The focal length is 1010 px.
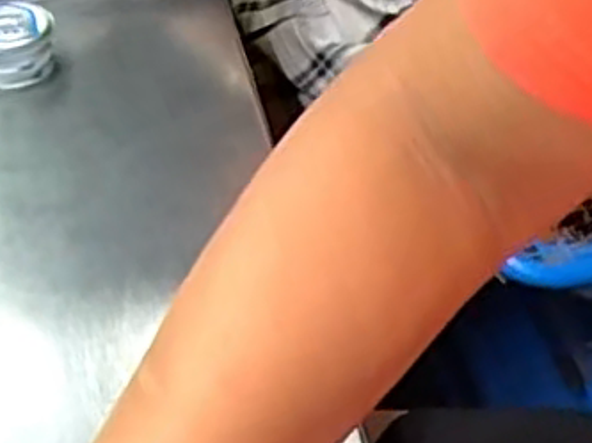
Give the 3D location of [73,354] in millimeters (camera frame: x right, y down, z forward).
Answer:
(-99, 59, 444)

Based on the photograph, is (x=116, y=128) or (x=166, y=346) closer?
(x=166, y=346)

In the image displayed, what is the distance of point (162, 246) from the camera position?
0.490 metres

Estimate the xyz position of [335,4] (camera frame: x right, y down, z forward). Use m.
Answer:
(0.027, -0.152, 0.726)

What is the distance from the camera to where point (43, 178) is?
1.704ft

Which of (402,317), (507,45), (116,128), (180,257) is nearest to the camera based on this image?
(507,45)

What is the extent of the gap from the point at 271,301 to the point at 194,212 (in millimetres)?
246

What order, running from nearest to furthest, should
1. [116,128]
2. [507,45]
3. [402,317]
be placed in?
[507,45], [402,317], [116,128]

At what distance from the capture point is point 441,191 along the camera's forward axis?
0.276m

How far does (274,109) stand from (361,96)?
45.4 centimetres

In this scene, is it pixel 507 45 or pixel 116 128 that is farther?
pixel 116 128

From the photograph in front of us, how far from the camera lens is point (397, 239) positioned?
27.4cm

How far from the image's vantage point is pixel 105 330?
1.485 feet

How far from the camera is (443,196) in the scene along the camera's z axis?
27.6 centimetres

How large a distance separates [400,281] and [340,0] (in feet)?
1.568

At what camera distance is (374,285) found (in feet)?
0.894

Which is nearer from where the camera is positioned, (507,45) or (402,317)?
(507,45)

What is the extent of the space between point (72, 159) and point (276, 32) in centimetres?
27.0

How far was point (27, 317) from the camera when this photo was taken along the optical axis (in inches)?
17.94

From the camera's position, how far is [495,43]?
9.97 inches

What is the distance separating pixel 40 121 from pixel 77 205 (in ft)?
0.233

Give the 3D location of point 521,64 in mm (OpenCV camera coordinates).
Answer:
(54, -37, 250)

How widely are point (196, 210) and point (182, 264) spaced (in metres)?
0.031
